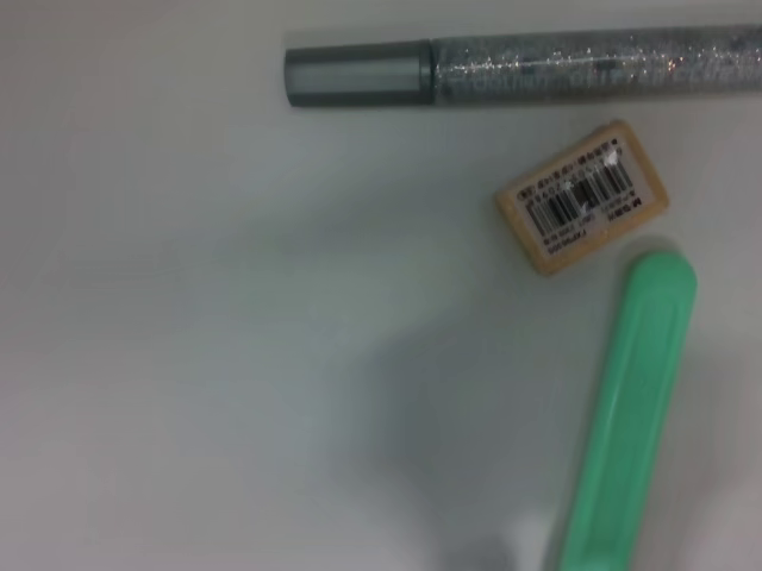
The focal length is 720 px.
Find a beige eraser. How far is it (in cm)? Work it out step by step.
Pixel: (599, 189)
Endpoints: (519, 239), (648, 160)
Apparent span = √((648 − 519)² + (239 − 160)²) = 151 px
Real span ≈ 3.2 cm
Distance from the camera = focal length × real span ÷ apparent span = 720 × 3.2 ÷ 151 = 15.3 cm
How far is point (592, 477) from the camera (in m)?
0.171
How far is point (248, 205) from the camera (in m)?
0.171
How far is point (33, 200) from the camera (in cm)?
17.3
